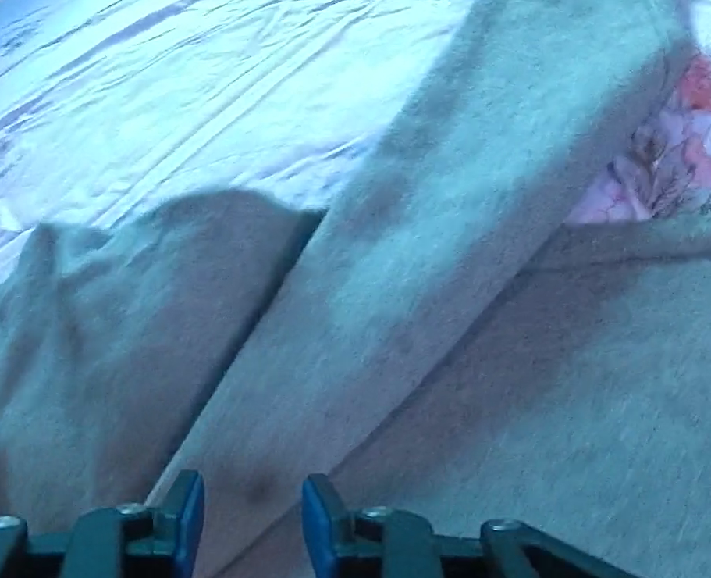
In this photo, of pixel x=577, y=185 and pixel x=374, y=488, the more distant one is pixel x=577, y=185.
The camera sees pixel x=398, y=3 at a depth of 41 centimeters.
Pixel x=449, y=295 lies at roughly 21 centimeters from the camera.
